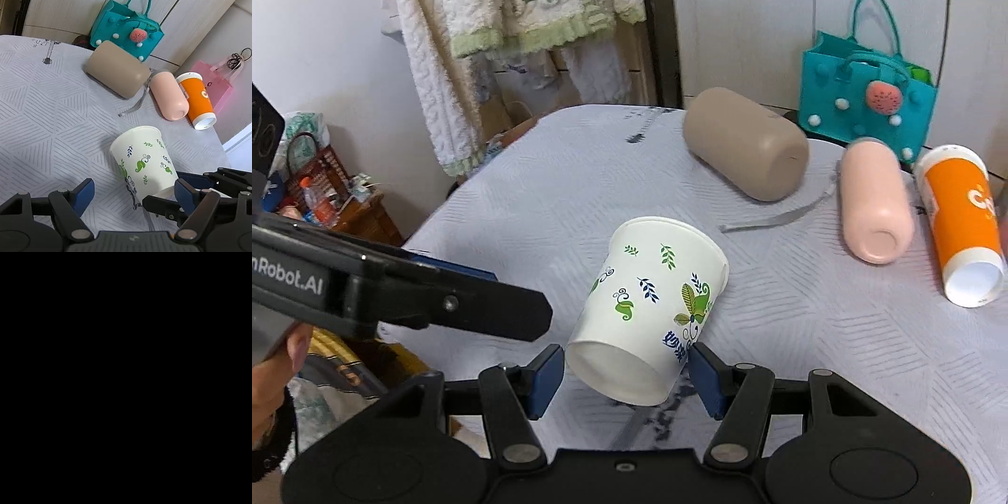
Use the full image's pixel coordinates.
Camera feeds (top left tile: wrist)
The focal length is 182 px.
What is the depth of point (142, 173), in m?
0.189
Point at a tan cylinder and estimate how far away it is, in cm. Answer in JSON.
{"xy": [117, 69], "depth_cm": 29.6}
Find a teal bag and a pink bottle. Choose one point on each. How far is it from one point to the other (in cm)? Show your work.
Teal bag: pixel (126, 31), depth ~ 66.7 cm
Pink bottle: pixel (169, 96), depth ~ 35.3 cm
Gap across the image ~ 38.6 cm
Depth gap = 66.7 - 35.3 = 31.4 cm
Distance = sqrt(gap across the image**2 + depth gap**2) = sqrt(38.6**2 + 31.4**2) = 49.8 cm
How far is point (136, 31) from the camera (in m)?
0.655
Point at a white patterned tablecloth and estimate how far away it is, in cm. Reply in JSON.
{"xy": [16, 116], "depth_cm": 20.5}
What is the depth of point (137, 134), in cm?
20.3
